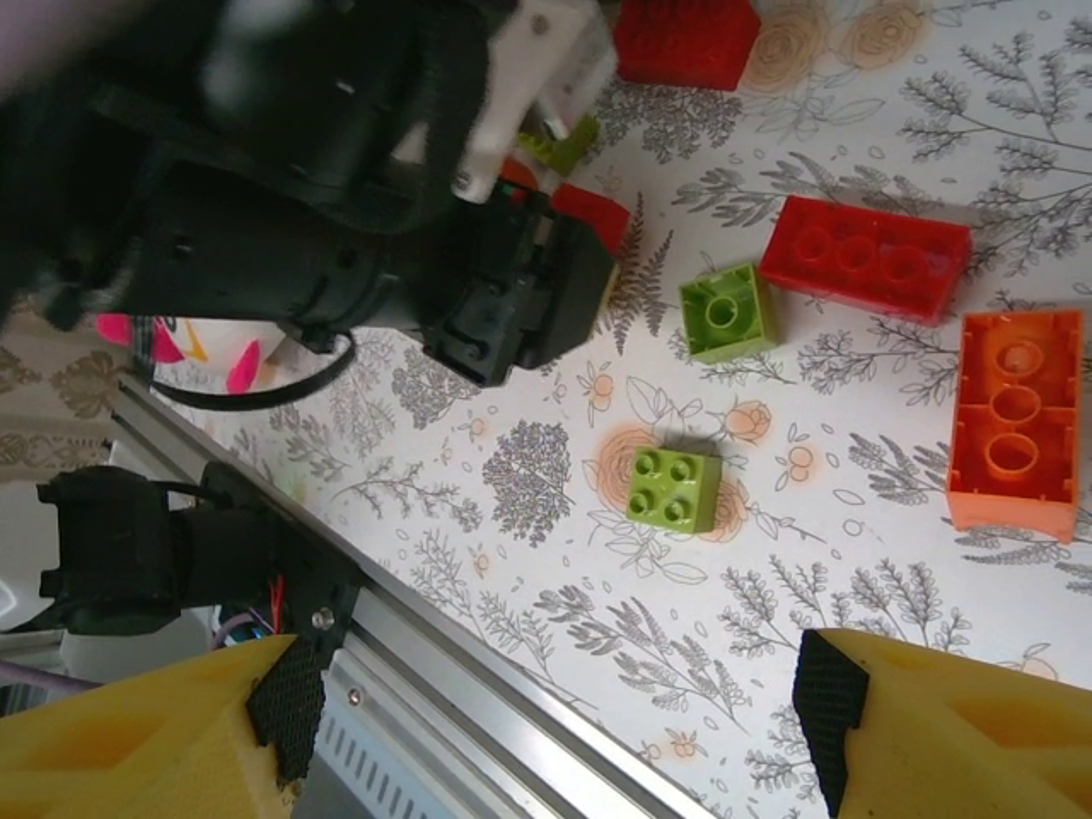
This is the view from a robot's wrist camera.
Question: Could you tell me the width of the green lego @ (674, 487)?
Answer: 37 mm

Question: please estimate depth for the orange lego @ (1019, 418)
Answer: 198 mm

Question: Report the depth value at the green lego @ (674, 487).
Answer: 270 mm

